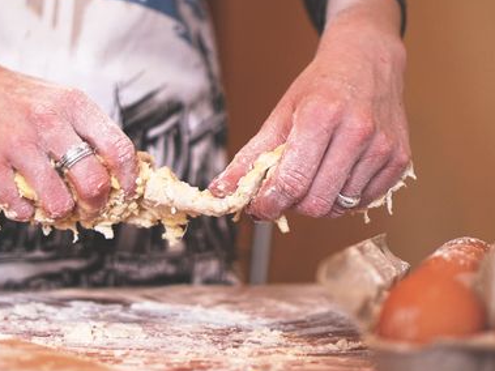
(1) Could you estimate how far the brown egg seen at (430, 308) is from the camera, in inches?
Solution: From where the picture was taken, the brown egg seen at (430, 308) is about 24.4 in away.
(2) Is it the surface at (269, 157) or the surface at (366, 297) that's farther from the camera?
Solution: Of the surface at (269, 157) and the surface at (366, 297), the one sitting further away is the surface at (269, 157).
(3) Give me the range from the camera to the dough. Use inches.
Solution: The z-distance from the camera to the dough is 34.3 in.
(4) Give the depth of the surface at (329, 77) relative to the camera. Use inches.
Solution: The distance from the camera to the surface at (329, 77) comes out to 34.9 in.
(5) At what distance from the camera does the surface at (354, 190) appear, in inches?
Solution: The distance from the camera to the surface at (354, 190) is 35.0 in.
(6) Give the 3D distance separating the brown egg seen at (430, 308) and the dough seen at (158, 200). Use inches.
Solution: The segment joining the brown egg seen at (430, 308) and the dough seen at (158, 200) has a length of 11.4 in.
